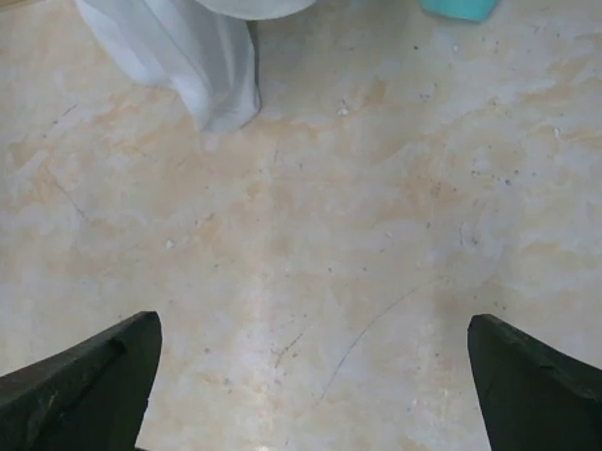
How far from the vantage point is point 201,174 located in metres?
0.412

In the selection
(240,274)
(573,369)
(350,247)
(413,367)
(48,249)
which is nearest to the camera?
(573,369)

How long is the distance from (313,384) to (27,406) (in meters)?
0.284

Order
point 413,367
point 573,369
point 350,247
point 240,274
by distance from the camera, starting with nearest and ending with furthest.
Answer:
point 573,369
point 413,367
point 350,247
point 240,274

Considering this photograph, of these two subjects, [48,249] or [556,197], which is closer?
[556,197]

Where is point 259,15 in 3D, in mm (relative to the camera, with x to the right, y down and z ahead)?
(-16, -82, 207)

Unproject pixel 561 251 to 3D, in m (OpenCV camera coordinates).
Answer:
(0.152, 0.015, 0.293)

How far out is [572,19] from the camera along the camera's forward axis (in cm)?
30.5

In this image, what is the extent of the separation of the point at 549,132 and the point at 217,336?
0.878ft

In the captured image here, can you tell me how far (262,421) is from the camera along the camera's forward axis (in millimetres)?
365

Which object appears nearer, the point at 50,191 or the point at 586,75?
the point at 586,75

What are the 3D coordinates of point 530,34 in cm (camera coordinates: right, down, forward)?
(14.0, -11.7, 31.5)

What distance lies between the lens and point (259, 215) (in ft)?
1.262

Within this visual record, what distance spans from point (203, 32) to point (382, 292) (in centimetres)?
19.0

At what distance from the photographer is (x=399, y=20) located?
35.3 centimetres

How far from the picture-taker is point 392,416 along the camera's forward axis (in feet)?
1.065

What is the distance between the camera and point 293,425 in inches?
13.93

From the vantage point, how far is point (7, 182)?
1.680ft

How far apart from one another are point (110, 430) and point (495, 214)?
0.261 m

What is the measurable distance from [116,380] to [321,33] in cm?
31.8

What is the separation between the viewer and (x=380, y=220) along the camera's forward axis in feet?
1.125

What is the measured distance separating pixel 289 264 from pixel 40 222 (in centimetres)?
26.1

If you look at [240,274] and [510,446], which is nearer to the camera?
[510,446]
